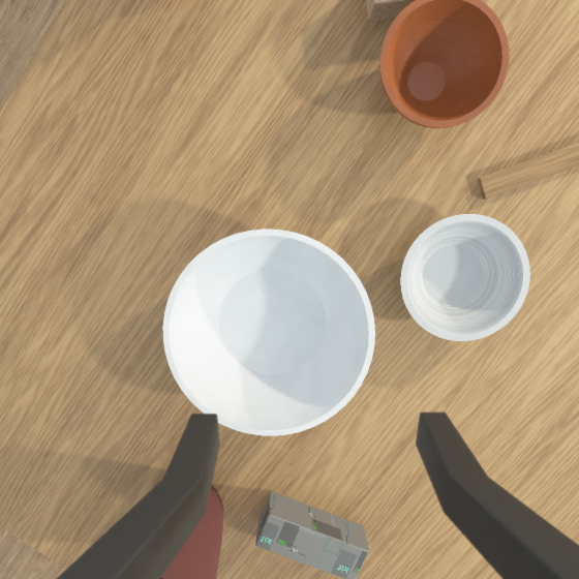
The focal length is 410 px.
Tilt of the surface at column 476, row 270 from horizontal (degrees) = 0
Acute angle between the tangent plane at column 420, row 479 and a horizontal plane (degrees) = 0
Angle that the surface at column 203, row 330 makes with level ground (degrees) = 44
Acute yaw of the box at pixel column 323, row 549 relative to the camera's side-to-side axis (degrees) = 22
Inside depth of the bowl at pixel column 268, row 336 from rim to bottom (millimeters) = 42
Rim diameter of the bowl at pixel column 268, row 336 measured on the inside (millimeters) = 139
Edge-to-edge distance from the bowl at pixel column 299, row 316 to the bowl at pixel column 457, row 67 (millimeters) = 99
